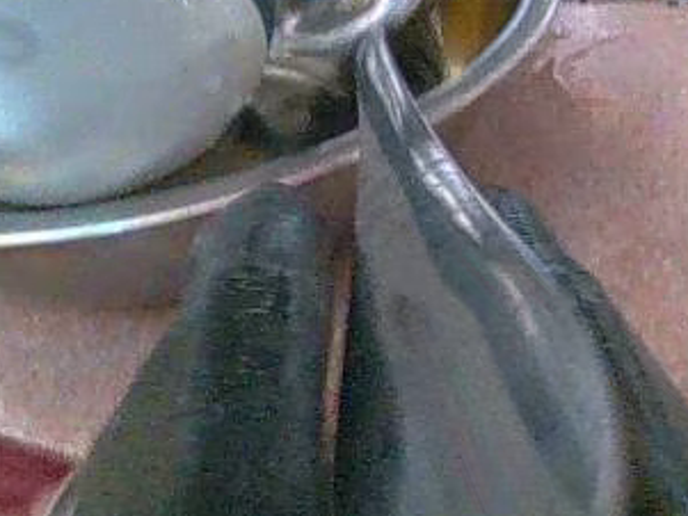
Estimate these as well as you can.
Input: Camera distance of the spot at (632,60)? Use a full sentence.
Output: The camera is separated from the spot at (632,60) by 18.3 cm.
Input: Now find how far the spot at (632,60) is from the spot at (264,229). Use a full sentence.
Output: The segment joining the spot at (264,229) and the spot at (632,60) has a length of 12.1 cm.
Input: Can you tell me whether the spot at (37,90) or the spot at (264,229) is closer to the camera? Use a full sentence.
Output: Comparing the spot at (37,90) with the spot at (264,229), the nearer to the camera is the spot at (264,229).
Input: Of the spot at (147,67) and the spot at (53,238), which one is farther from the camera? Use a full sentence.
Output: Checking the spot at (53,238) against the spot at (147,67), the farther from the camera turns out to be the spot at (147,67).
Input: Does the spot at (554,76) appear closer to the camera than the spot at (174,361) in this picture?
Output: nope
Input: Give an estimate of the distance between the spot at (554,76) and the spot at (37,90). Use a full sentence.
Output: Going straight from the spot at (554,76) to the spot at (37,90) covers 10.0 cm.
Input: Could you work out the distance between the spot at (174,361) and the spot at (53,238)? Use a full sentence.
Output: The distance of the spot at (174,361) from the spot at (53,238) is about 4.5 cm.
